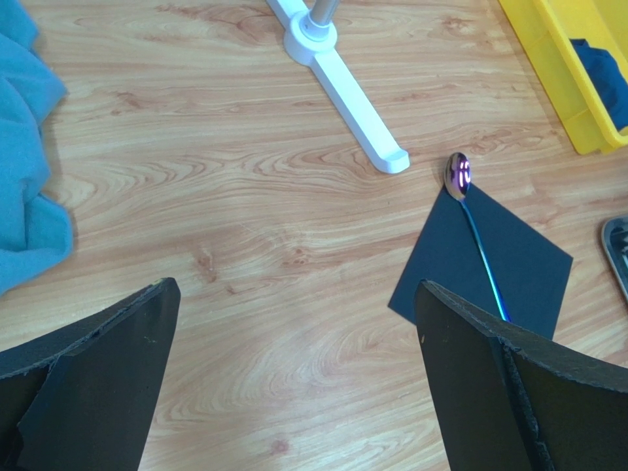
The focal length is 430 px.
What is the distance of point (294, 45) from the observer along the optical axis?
1.559 feet

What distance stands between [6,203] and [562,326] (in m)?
0.576

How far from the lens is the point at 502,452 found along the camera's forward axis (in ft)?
0.285

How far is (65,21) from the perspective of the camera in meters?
0.409

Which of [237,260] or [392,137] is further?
[392,137]

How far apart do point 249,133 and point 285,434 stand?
0.293 metres

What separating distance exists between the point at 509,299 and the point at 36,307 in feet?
1.566

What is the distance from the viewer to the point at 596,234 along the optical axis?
57.9 centimetres

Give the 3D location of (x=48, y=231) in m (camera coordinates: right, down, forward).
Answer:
(-0.213, -0.003, 0.331)

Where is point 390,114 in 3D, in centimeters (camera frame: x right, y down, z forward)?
(9.1, -14.6, 51.7)

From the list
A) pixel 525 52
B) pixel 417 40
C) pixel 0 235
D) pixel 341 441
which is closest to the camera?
pixel 0 235

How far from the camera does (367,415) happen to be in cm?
39.7

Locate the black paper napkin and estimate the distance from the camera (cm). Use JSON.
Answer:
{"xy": [517, 257], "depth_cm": 51.8}

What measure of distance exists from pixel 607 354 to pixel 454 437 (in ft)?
1.722

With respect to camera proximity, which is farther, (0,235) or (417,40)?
(417,40)

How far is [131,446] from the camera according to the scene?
0.107m

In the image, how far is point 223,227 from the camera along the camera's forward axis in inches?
15.84

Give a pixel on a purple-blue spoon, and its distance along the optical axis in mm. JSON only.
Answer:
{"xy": [460, 173], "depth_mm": 499}

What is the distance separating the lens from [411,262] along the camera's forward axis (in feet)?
1.520
